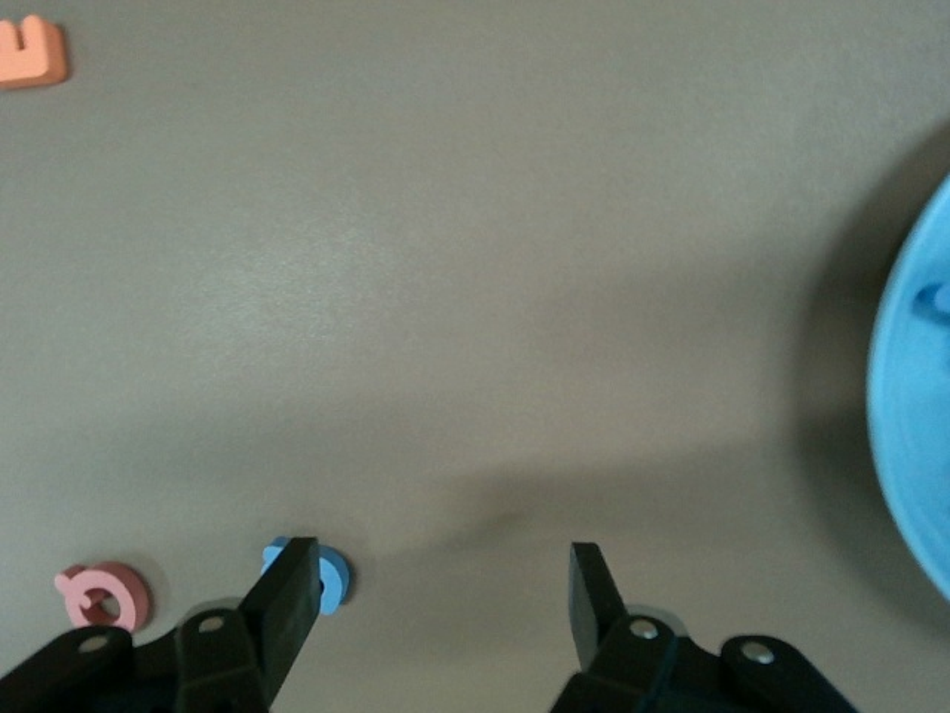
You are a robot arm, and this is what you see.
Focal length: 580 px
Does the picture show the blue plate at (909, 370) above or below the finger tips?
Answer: Above.
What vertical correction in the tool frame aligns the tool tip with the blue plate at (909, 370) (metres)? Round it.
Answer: Up 0.06 m.
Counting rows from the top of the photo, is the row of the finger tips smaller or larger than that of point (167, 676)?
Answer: Smaller.
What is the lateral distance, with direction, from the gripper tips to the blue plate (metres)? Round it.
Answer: Right 0.14 m.
